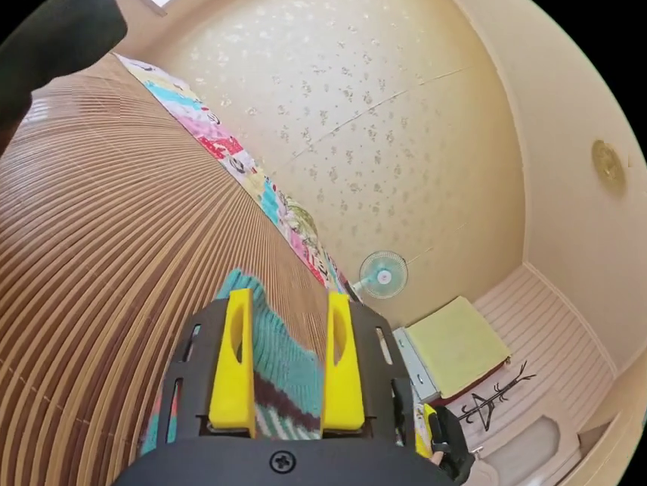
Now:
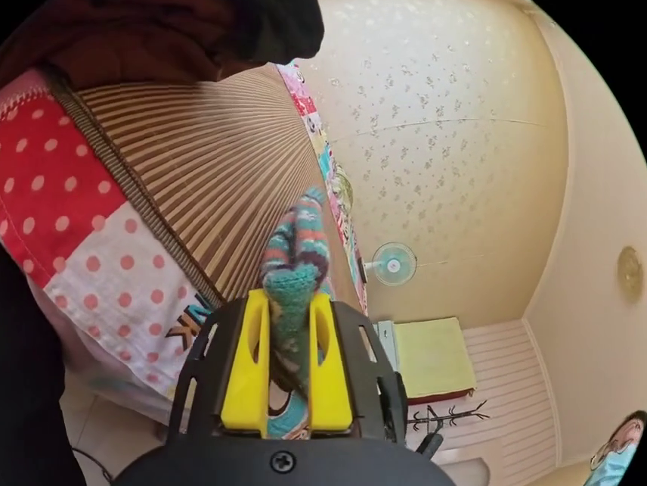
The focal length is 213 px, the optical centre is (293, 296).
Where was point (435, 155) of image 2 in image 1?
[381, 145]
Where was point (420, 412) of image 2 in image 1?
[468, 404]
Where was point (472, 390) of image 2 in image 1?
[509, 358]
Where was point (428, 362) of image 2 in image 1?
[455, 352]
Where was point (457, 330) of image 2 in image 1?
[468, 307]
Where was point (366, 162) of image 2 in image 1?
[314, 182]
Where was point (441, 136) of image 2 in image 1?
[379, 123]
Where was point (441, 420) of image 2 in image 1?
[490, 402]
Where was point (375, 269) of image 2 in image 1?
[366, 288]
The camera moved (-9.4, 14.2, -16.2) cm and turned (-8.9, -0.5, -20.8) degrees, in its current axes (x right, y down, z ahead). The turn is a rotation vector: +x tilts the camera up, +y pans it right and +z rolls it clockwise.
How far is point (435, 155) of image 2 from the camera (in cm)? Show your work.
In image 1: (381, 145)
Lens distortion: too large to triangulate
Depth ≈ 138.7 cm
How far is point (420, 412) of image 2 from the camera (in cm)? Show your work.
In image 1: (468, 404)
Lens distortion: too large to triangulate
Depth ≈ 221.3 cm
